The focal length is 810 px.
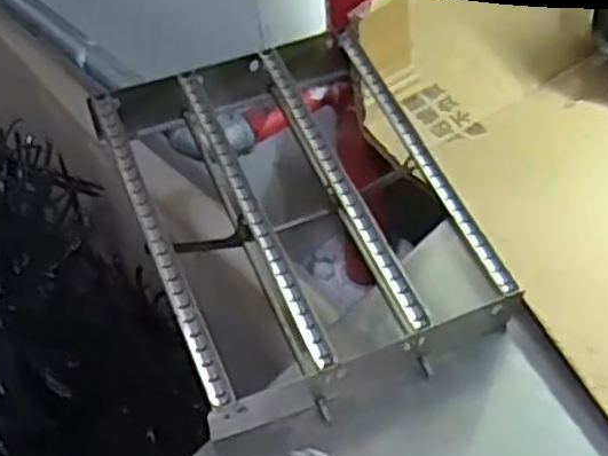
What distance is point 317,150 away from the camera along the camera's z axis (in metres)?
0.661

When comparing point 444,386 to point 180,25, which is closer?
point 444,386

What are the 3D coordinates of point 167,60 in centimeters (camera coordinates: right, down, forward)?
(-18.1, -22.3, 108.3)

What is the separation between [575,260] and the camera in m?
0.666

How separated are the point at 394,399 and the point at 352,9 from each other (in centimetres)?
36.4

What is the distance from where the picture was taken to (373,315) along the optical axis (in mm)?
654

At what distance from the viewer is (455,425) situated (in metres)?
0.598

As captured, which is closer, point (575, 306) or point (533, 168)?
point (575, 306)

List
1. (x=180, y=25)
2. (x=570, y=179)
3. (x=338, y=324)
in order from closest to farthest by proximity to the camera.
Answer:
1. (x=338, y=324)
2. (x=570, y=179)
3. (x=180, y=25)

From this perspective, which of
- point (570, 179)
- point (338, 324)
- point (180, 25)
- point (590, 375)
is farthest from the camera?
point (180, 25)

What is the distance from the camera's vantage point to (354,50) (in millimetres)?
729

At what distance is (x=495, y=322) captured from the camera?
0.630m

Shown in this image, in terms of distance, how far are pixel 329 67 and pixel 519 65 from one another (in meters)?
0.219

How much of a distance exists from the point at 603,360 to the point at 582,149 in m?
0.247

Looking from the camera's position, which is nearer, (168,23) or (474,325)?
(474,325)

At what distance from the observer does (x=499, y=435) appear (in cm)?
58.7

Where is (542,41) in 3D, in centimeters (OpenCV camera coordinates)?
(25.3, -19.7, 84.9)

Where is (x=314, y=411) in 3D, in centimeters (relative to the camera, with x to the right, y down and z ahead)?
(0.8, 13.8, 60.6)

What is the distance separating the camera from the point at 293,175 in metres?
0.947

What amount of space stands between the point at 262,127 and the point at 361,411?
28.9 cm

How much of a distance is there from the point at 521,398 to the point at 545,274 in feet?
0.380

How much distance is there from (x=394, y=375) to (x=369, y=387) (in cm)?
2.2

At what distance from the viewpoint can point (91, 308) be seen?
1.013 m
